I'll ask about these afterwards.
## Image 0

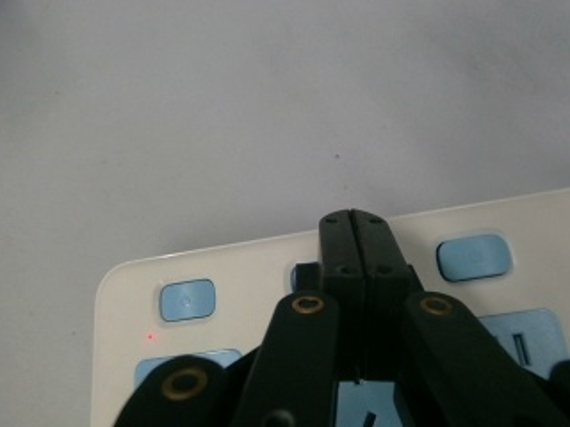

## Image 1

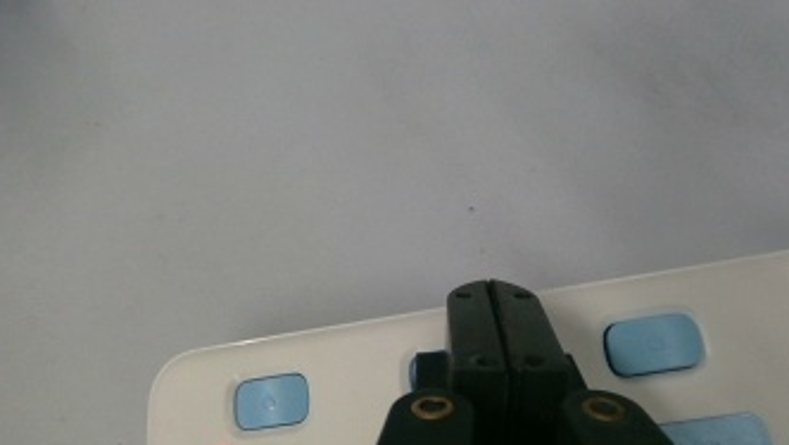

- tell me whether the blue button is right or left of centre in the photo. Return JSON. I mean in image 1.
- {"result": "right"}
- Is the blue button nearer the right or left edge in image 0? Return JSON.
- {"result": "right"}
